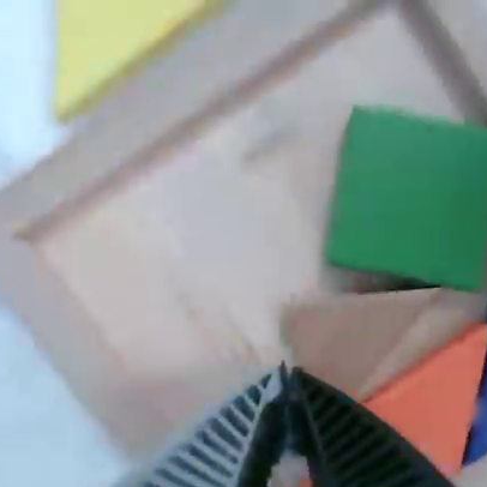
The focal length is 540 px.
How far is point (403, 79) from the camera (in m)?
0.123
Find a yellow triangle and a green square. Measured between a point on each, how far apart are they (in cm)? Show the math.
Yellow triangle: pixel (107, 36), depth: about 11.5 cm
Green square: pixel (419, 180), depth: about 11.8 cm
Difference across the image: about 7.3 cm
Depth difference = 11.8 - 11.5 = 0.3 cm
Total distance = sqrt(difference across the image^2 + depth difference^2) = sqrt(7.3^2 + 0.3^2) = 7.3 cm
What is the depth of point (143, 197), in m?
0.123
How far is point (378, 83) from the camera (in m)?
0.123
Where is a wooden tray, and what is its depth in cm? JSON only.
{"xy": [149, 251], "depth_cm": 12.4}
